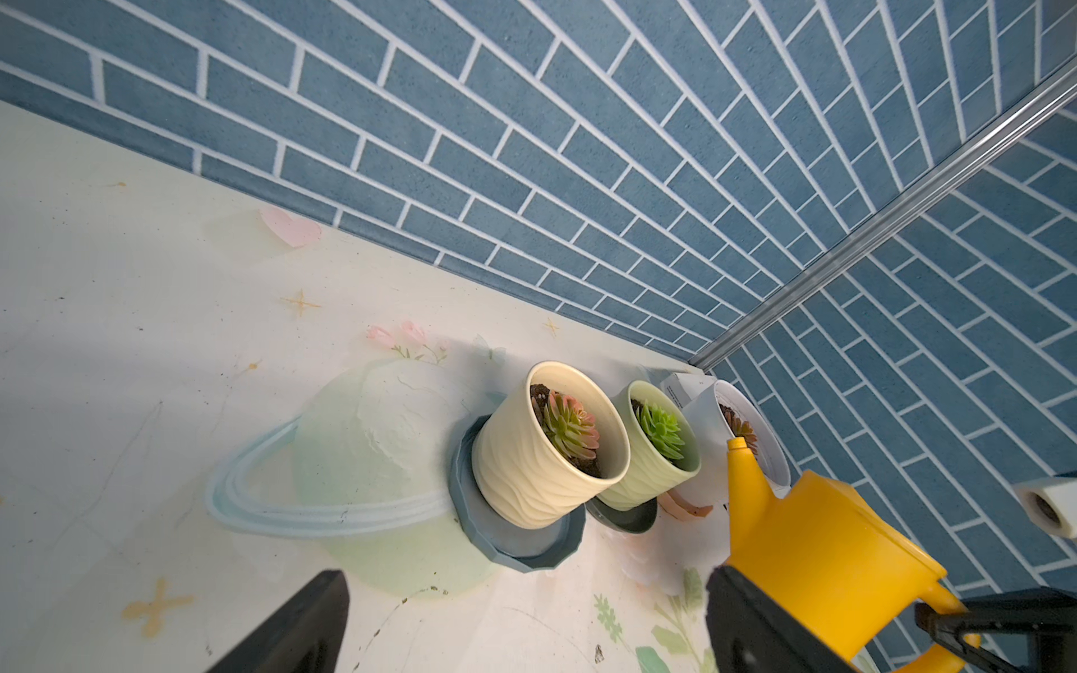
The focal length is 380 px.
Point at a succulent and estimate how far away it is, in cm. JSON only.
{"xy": [659, 426], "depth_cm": 37.5}
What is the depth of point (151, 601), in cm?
18.3
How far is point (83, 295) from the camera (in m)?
0.242
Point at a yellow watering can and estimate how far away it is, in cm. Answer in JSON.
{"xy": [817, 550], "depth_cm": 26.6}
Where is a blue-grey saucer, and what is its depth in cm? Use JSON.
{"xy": [518, 548], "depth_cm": 31.0}
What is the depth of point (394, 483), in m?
0.286
